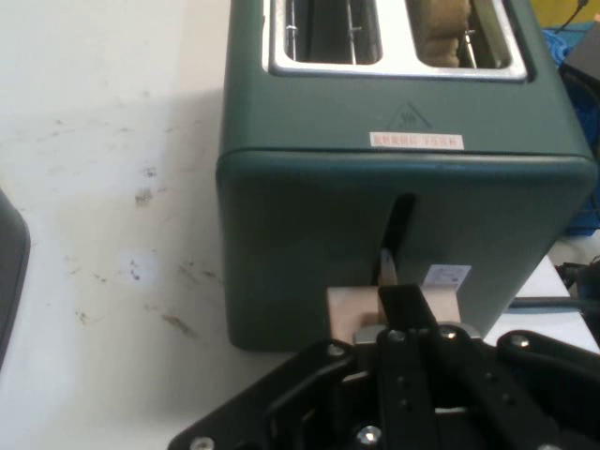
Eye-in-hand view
From where this photo was taken, how far away is the bread at [441, 32], in inches? Use a full sentence.
Looking through the camera, the bread at [441, 32] is about 8.4 inches away.
Quick check: how far is the spot at [217, 386] from the bread at [441, 32], in inches? Use a full sentence.
In the real scene, the spot at [217, 386] and the bread at [441, 32] are separated by 7.9 inches, point to point.
Say whether the spot at [486, 393] is located less than 1.8 inches from the camera that shot this. Return a boolean.
False
Between the spot at [583, 425] and the spot at [123, 436], how far is it, in inches? Use a full sentence.
Measured in 3D, the distance from the spot at [123, 436] to the spot at [583, 425] is 8.6 inches.
